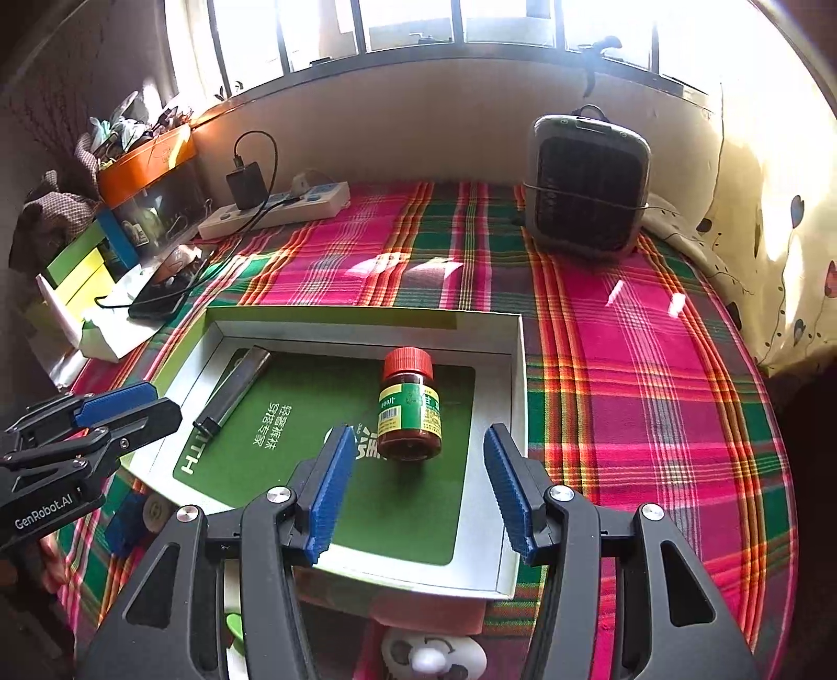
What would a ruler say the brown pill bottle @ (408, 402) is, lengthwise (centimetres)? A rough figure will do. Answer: About 6 centimetres
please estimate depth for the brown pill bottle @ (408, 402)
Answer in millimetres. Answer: About 153 millimetres
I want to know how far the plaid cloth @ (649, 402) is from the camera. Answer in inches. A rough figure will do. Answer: About 7 inches
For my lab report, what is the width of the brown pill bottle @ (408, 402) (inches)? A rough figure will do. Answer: About 1 inch
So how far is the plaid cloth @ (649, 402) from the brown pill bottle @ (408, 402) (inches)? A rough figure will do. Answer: About 6 inches
